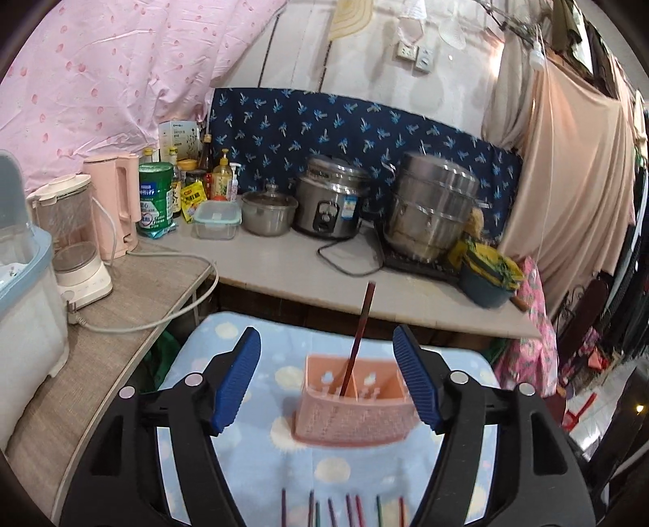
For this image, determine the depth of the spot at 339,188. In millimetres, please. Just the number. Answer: 753
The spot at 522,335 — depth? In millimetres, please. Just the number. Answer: 595
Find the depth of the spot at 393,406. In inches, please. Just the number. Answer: 9.5
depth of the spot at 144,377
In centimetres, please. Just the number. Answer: 44.8
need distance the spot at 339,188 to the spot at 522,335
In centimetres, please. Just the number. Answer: 77.1
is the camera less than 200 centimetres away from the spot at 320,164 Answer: Yes.
